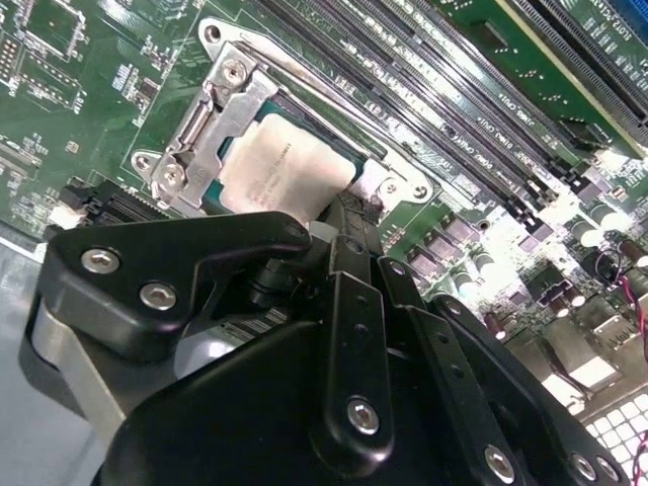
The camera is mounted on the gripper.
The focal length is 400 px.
Along the viewing direction, how far away is the point at column 563, row 293?
Answer:
7 in, roughly.
How far into the scene is the point at column 479, row 215, counting from the camera?
Answer:
Depth: 6 in.
Not the pixel distance, the real one: how far is the point at column 189, row 169 from the point at column 479, row 215?
Answer:
Approximately 5 in.
Can you tell me which is farther away, the point at column 416, row 463 or the point at column 181, row 75?
Answer:
The point at column 181, row 75 is further away.
